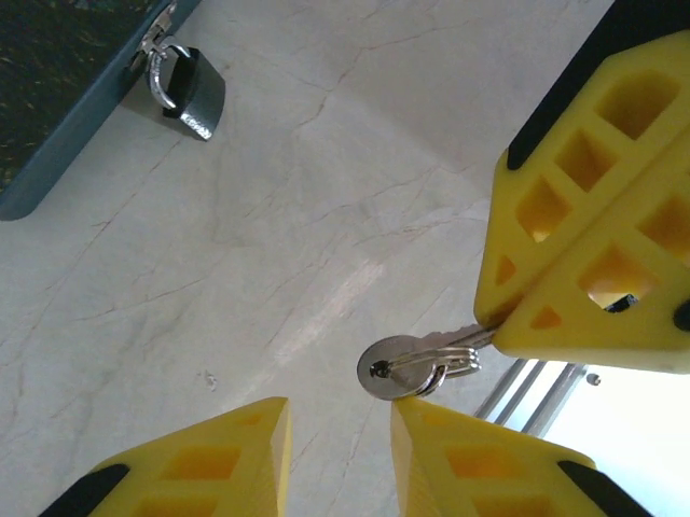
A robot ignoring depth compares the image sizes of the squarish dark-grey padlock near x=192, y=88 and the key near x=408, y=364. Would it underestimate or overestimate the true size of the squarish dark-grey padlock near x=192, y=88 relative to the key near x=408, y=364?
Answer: underestimate
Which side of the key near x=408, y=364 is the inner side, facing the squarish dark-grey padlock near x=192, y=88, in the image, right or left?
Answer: left
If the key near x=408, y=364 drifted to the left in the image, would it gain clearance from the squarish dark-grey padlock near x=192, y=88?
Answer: no
